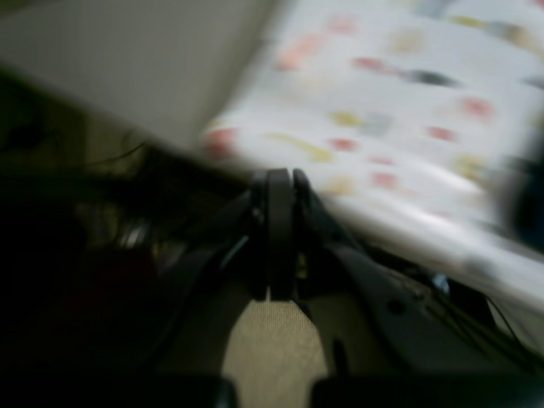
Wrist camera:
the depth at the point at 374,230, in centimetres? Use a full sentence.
From the viewpoint of this photo, the point at 374,230 is 13.0 cm away.
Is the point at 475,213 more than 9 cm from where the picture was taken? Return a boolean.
True
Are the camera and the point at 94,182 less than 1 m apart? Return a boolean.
True
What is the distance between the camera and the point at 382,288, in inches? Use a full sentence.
Seen from the camera, the point at 382,288 lies at a depth of 2.6 in.
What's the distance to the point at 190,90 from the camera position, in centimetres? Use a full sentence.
Relative to the camera, the point at 190,90 sits at a depth of 16.0 cm.
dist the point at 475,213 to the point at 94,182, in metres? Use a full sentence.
The vector from the point at 475,213 to the point at 94,182 has a length of 0.722 m.
